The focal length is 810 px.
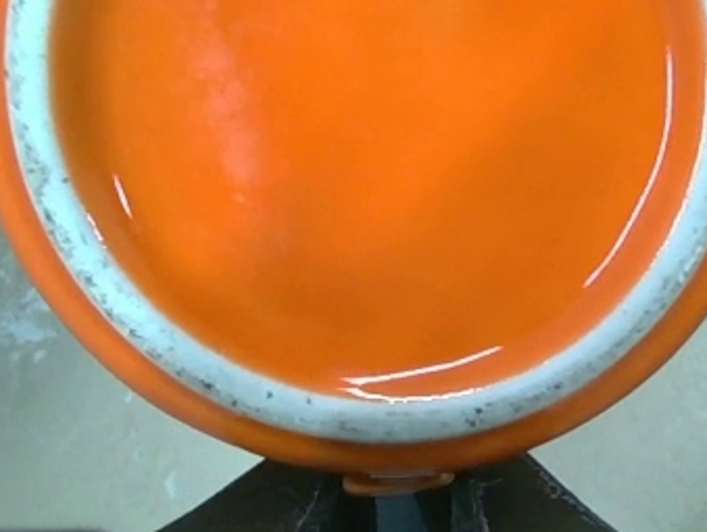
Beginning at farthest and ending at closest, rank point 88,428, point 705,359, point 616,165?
point 88,428 → point 705,359 → point 616,165

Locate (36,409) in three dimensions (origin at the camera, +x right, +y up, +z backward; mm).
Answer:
(-168, -77, -458)

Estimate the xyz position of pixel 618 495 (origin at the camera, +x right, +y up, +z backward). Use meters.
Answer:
(0.143, -0.124, -0.426)

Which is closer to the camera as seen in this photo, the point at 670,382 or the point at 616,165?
the point at 616,165

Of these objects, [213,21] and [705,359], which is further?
[705,359]

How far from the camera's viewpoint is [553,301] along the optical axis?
8.1 centimetres

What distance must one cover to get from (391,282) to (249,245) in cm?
1.5

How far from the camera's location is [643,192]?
7.8 cm

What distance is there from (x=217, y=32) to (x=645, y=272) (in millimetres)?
48

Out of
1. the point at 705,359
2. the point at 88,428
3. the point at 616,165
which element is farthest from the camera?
the point at 88,428

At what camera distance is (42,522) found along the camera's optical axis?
458 millimetres

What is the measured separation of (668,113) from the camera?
7.6 cm

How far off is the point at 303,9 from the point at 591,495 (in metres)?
0.40

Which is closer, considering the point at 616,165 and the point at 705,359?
the point at 616,165

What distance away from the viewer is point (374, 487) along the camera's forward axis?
0.312ft

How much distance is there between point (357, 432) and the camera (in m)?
0.09

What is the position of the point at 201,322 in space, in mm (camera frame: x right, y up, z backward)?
(-15, -6, -85)

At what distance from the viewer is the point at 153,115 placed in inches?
3.29

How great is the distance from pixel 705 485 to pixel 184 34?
423mm

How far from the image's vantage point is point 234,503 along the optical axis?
0.09 metres

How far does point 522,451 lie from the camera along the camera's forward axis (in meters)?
0.09

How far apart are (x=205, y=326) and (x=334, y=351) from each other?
0.01 meters
